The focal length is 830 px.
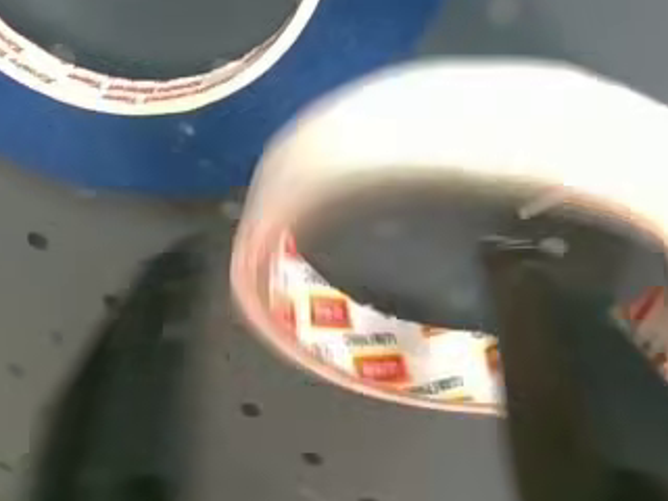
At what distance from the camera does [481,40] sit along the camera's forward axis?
151 millimetres

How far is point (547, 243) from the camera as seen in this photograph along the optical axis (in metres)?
0.167

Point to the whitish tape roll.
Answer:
(506,165)

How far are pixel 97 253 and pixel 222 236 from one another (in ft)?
0.110

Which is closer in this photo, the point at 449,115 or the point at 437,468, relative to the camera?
the point at 449,115

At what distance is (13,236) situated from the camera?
19.9 centimetres

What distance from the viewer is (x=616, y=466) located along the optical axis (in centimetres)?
8.5

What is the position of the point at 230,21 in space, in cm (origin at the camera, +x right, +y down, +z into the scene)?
(-2.0, -4.3, 15.4)

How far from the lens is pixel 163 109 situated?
15.6 cm

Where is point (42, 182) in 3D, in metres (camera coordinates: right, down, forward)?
(-0.067, -0.016, 0.186)

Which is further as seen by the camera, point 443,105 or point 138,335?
point 443,105

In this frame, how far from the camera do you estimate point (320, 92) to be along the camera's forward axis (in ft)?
0.496

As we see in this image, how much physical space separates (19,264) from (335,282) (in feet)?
0.265

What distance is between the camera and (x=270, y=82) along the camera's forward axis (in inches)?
5.97

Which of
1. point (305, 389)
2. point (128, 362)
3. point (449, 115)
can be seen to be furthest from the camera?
point (305, 389)

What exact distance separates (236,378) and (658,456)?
0.144 meters

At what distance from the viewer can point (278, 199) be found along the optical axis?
0.140 meters

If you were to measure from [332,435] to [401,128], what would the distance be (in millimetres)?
116
